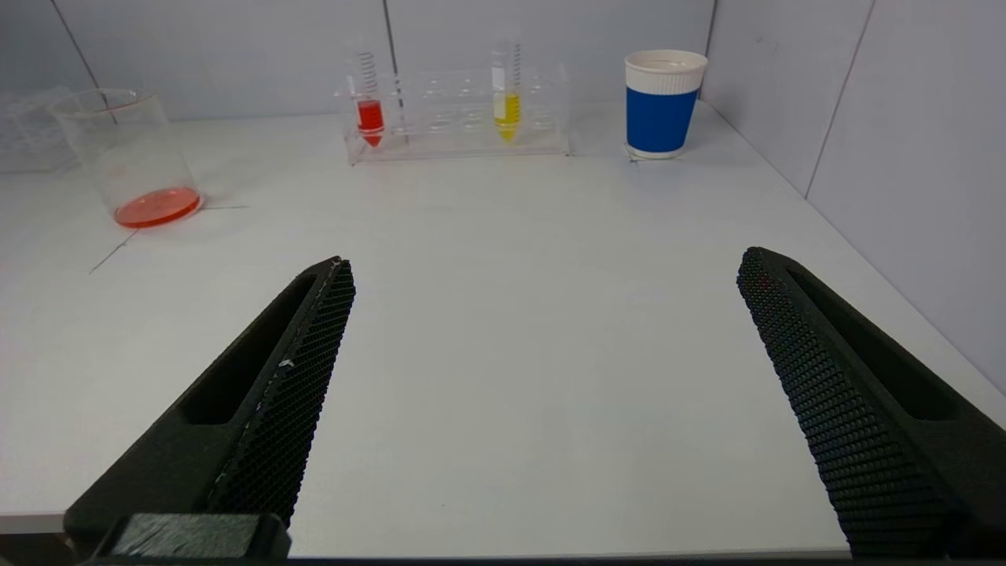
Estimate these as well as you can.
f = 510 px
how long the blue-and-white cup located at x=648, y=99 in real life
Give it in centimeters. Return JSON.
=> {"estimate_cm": 11.0}
